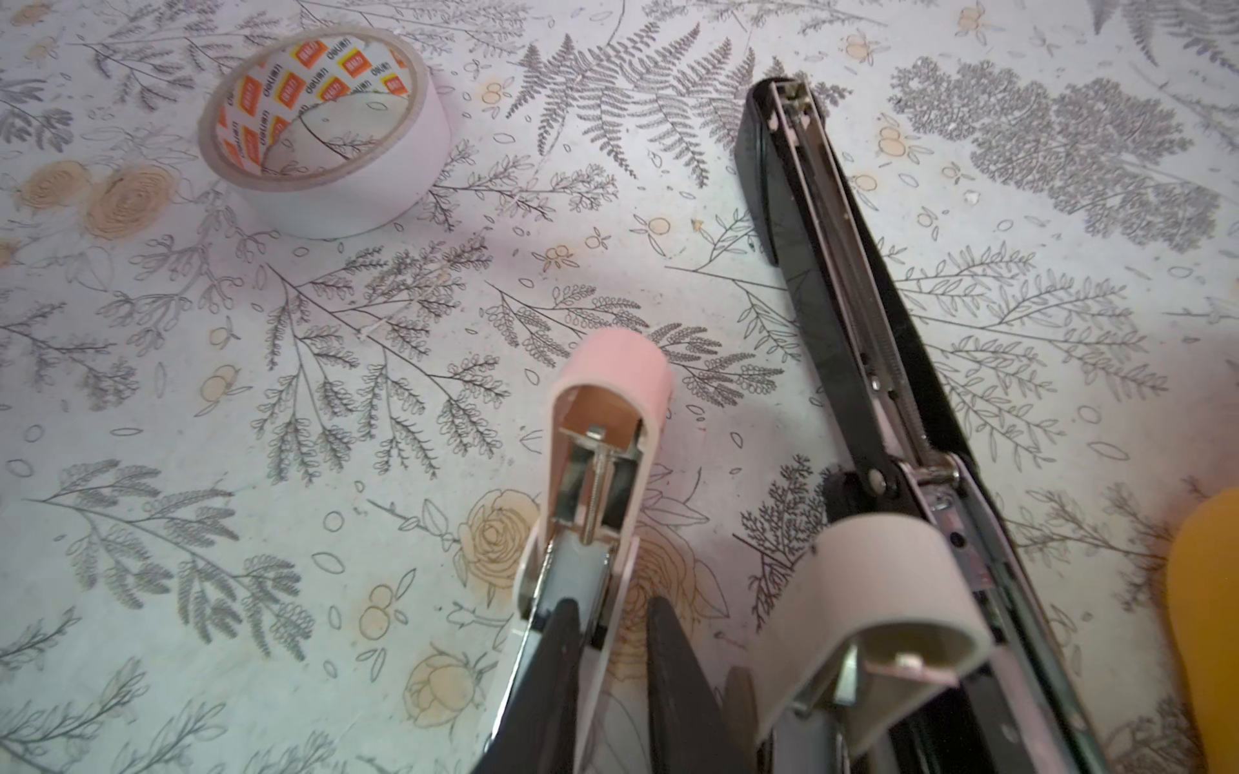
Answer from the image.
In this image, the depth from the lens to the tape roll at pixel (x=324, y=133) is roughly 20.2 cm.
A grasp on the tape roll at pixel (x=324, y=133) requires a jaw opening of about 8.5 cm.
